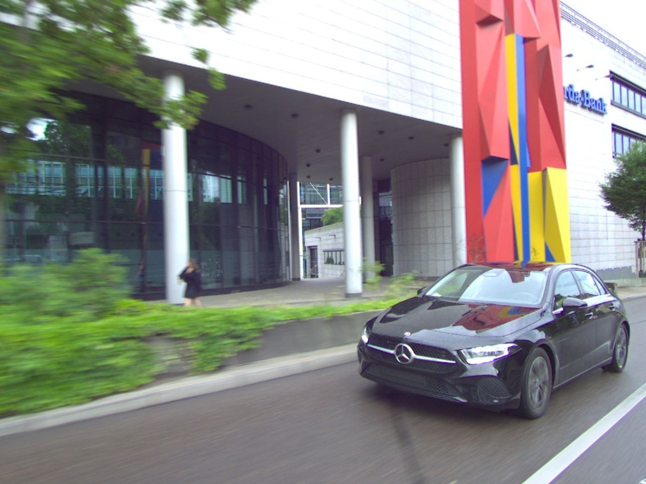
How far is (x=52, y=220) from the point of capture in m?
14.2

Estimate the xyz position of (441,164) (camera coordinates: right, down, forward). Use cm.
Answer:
(725, -457, 3012)

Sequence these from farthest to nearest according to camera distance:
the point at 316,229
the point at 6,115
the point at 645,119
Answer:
the point at 316,229 → the point at 645,119 → the point at 6,115

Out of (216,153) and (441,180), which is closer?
(216,153)

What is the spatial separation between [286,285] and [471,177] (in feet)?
43.7

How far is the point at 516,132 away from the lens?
15.6 metres

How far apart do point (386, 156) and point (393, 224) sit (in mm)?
5479

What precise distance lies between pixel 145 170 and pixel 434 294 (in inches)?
532

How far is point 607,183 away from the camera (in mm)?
27720

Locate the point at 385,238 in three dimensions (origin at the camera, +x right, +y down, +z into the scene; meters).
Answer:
(4.94, -0.28, 38.31)

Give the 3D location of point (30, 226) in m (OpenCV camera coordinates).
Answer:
(-9.04, -0.45, 13.86)

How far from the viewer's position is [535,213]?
686 inches

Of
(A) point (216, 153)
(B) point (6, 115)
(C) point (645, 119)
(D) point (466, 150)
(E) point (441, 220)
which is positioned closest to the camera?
(B) point (6, 115)

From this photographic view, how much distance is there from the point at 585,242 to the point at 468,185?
20449 mm

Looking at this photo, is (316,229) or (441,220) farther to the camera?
(316,229)

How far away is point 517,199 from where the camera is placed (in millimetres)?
15641

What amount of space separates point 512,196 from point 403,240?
15879 mm

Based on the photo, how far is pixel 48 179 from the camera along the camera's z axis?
557 inches

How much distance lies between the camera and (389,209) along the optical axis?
40.5 metres

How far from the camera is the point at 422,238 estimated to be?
30.7 meters

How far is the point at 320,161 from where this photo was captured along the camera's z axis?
2966cm

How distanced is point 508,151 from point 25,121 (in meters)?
12.6
